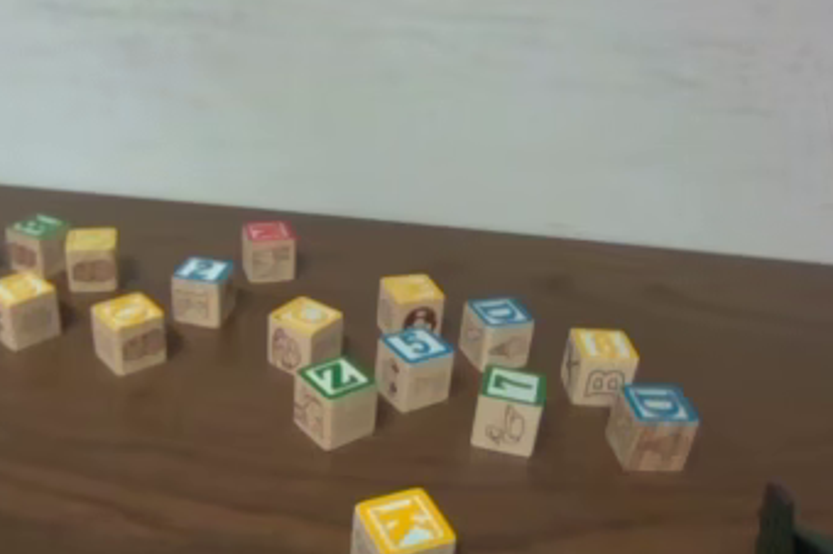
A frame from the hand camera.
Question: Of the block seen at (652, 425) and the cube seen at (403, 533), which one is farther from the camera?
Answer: the block

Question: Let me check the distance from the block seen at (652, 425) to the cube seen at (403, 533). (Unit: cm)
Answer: roughly 14.3 cm

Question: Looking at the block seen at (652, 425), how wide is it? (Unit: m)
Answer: roughly 0.040 m

